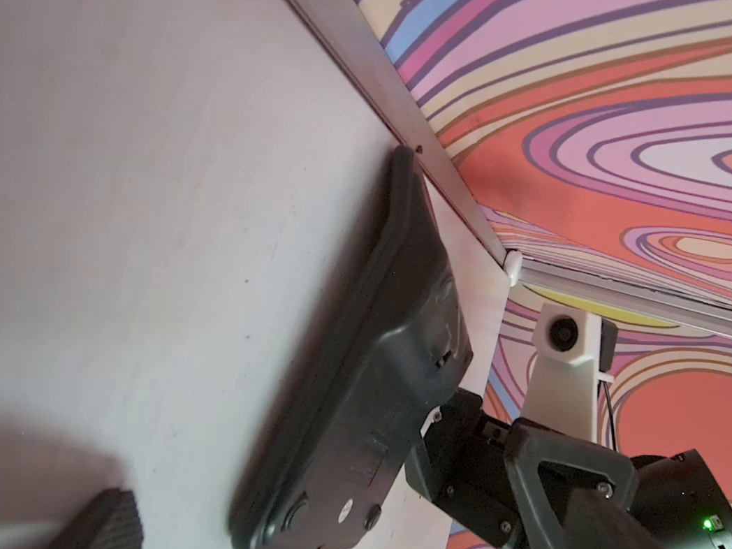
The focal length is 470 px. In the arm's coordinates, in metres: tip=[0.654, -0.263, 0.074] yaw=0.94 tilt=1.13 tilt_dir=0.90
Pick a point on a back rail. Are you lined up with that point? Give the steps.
Back rail: pixel (357, 32)
Going straight down, the gripper lands at: (187, 429)
Gap right in the picture: about 0.110 m
Gap up in the picture: about 0.074 m
Picture right, in the arm's axes = (cos(yaw), sin(yaw)) = (cos(0.94), sin(0.94)) = (0.590, 0.808)
Picture up, in the arm's axes = (-sin(yaw), cos(yaw)) = (-0.808, 0.590)
Move = gap right * picture right + gap up * picture up = 0.110 * (0.590, 0.808) + 0.074 * (-0.808, 0.590) = (0.005, 0.133) m
Target = tip + move = (0.654, -0.263) + (0.005, 0.133) = (0.659, -0.130) m
Length of the move = sqrt(0.005^2 + 0.133^2) = 0.133 m
Lined up (within 0.02 m)? 0.133 >= 0.02, so no
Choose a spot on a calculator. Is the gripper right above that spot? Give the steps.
Calculator: pixel (357, 395)
Going straight down, the gripper lands at: (187, 429)
Gap right in the picture: about 0.051 m
Gap up in the picture: about -0.027 m, ignoring height (the point only appears above the landing spot because of the viewpoint)
Picture right, in the arm's axes = (cos(yaw), sin(yaw)) = (cos(0.94), sin(0.94)) = (0.590, 0.808)
Picture up, in the arm's axes = (-sin(yaw), cos(yaw)) = (-0.808, 0.590)
Move = gap right * picture right + gap up * picture up = 0.051 * (0.590, 0.808) + (-0.027) * (-0.808, 0.590) = (0.052, 0.025) m
Target = tip + move = (0.654, -0.263) + (0.052, 0.025) = (0.706, -0.238) m
Length of the move = sqrt(0.052^2 + 0.025^2) = 0.058 m
Lined up (within 0.02 m)? 0.058 >= 0.02, so no
